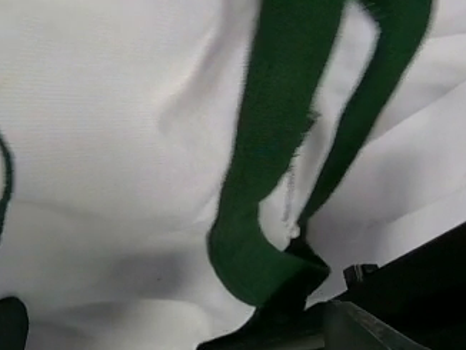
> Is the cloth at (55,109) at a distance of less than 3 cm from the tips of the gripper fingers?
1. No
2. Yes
1
